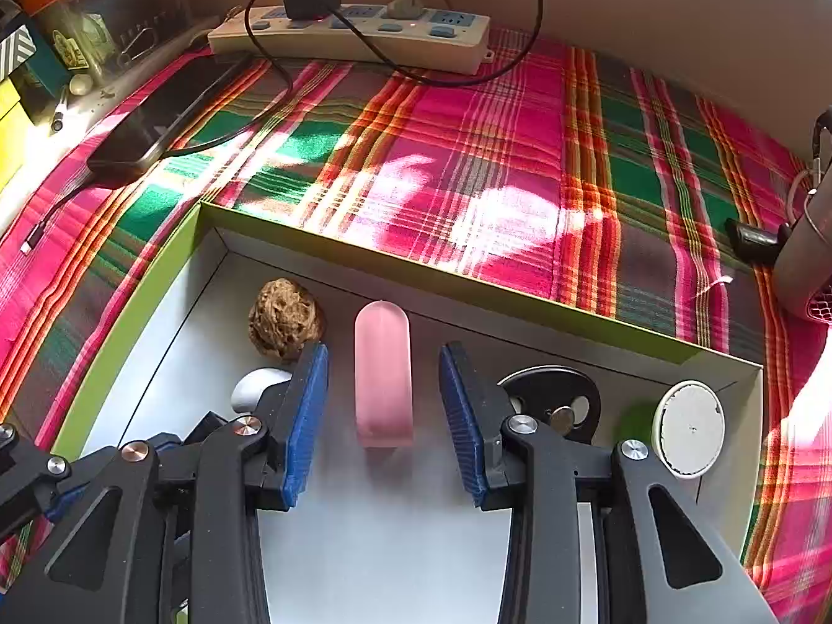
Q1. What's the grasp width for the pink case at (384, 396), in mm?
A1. approximately 17 millimeters

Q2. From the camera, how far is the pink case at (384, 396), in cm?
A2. approximately 11.1 centimeters

